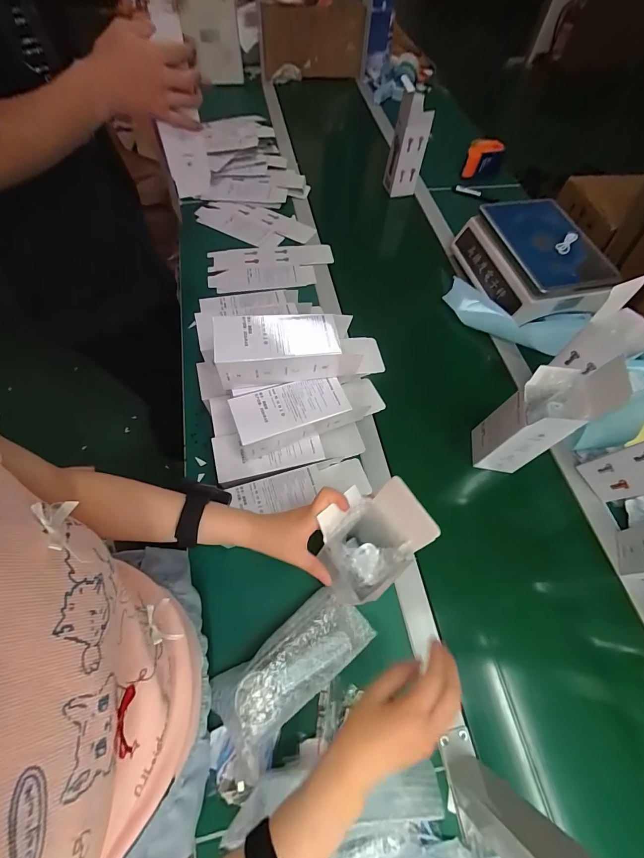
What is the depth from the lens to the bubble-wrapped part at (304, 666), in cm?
43.0
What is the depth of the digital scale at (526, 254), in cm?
76.9
